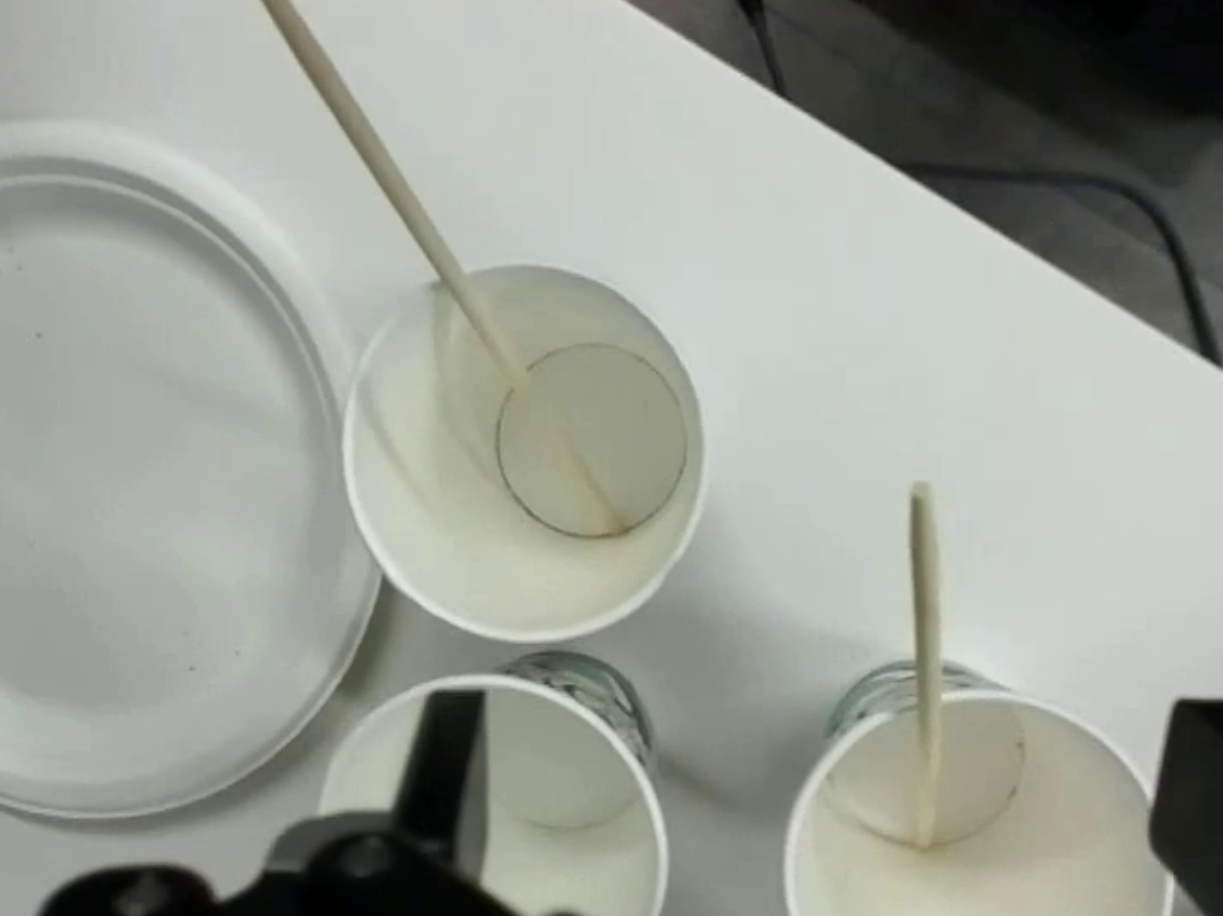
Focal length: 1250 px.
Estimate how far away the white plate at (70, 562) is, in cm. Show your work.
Real size ≈ 22.6 cm
Edge pixels: (8, 125), (106, 816)
Size in the image = √((106 − 8)² + (816 − 125)²) = 698 px
Depth = focal length × real size ÷ size in the image = 1250 × 22.6 ÷ 698 = 40.5 cm
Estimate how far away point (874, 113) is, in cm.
117.6
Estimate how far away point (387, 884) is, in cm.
11.1
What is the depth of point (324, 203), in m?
0.40
